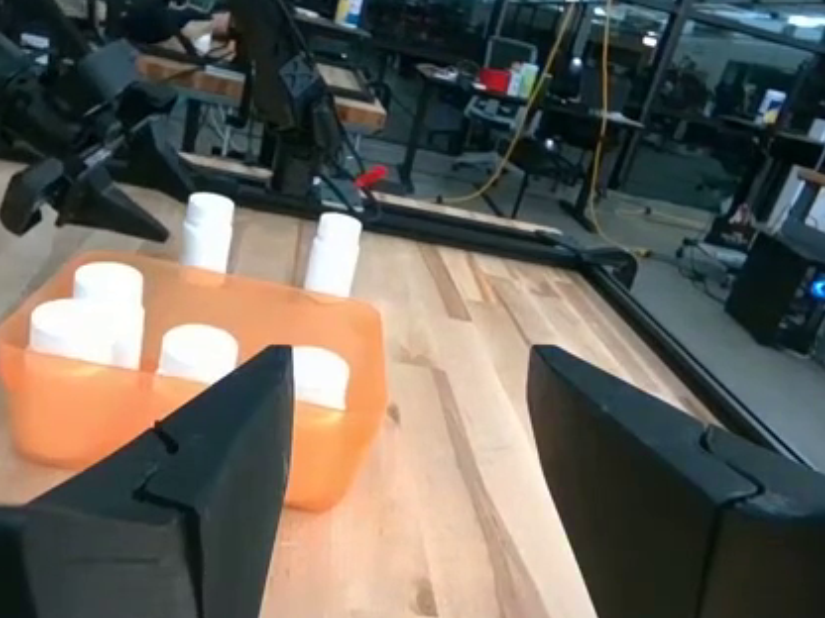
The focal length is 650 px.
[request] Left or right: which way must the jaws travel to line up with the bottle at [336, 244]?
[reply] left
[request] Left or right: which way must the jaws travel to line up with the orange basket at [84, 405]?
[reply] left
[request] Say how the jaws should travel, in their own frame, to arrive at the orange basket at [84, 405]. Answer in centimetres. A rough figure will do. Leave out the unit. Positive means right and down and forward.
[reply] [-14, 10, 16]
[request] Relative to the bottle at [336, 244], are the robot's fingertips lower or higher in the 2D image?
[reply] lower
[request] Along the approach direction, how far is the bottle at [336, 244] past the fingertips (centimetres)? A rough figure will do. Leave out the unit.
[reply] 42
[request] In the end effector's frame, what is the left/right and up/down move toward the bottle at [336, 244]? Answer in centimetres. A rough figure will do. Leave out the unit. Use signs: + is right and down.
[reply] [-3, 11]
